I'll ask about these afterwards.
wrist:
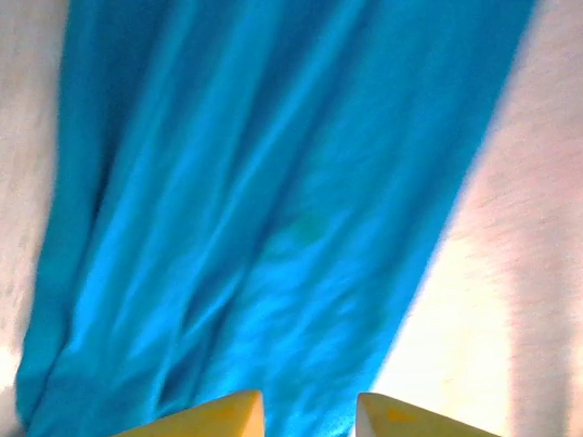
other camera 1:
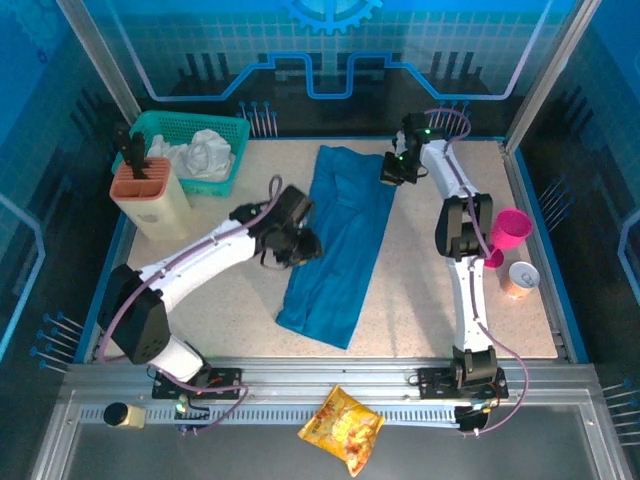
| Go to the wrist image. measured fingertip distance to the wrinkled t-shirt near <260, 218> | 13.1 cm |
